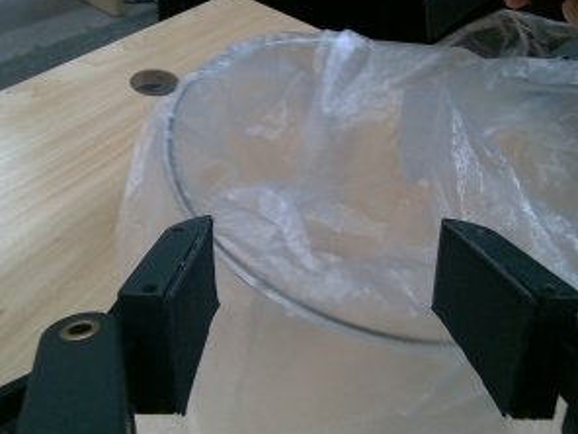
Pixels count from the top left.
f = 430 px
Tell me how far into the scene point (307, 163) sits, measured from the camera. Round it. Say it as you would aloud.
twenty-one centimetres
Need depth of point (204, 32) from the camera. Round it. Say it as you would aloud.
fifty-two centimetres
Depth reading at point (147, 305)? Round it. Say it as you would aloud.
seven centimetres
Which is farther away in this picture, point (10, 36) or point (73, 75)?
point (10, 36)
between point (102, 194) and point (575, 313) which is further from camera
point (102, 194)
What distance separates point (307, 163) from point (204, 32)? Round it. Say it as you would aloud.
thirty-eight centimetres
